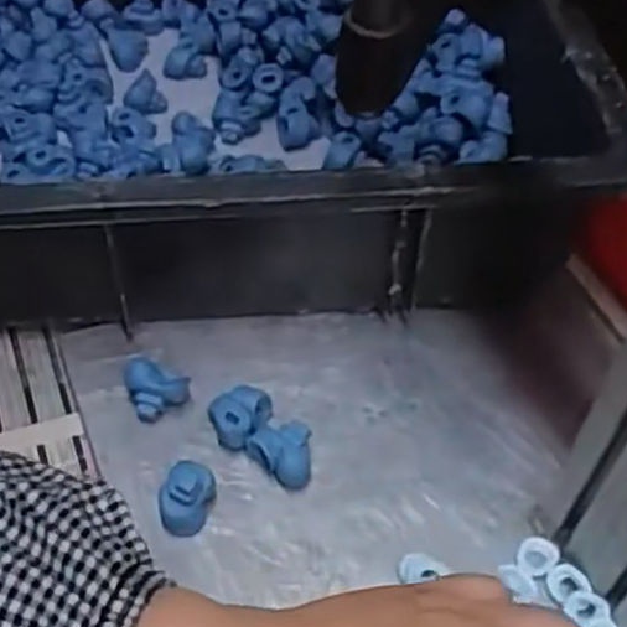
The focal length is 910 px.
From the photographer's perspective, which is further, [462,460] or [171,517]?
[462,460]

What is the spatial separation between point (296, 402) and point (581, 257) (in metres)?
0.164

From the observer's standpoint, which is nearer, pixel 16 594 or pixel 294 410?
pixel 16 594

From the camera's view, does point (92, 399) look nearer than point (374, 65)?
No

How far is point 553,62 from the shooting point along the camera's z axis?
50.1cm

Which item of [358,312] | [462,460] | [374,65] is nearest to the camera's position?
[374,65]

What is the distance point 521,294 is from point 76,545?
10.53 inches

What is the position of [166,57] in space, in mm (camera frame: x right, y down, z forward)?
(-95, -163, 577)

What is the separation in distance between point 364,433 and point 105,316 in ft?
0.438

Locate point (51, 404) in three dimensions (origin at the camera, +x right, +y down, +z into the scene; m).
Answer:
(-0.123, 0.043, 0.415)

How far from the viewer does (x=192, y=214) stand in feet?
1.189

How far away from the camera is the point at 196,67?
57.2 cm

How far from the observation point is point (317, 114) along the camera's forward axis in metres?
0.534

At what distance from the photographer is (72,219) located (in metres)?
0.355

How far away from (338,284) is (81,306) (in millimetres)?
121

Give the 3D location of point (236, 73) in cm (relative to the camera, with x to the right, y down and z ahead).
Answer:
(-4.8, -14.4, 54.8)

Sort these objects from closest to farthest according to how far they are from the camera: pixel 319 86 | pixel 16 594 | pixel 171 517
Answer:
pixel 16 594 → pixel 171 517 → pixel 319 86

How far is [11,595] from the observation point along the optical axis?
0.244 meters

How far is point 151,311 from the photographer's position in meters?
0.434

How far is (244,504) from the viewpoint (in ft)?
1.223

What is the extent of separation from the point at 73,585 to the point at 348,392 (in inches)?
7.48

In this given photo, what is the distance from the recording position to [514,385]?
0.427 meters

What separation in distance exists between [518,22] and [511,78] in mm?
31
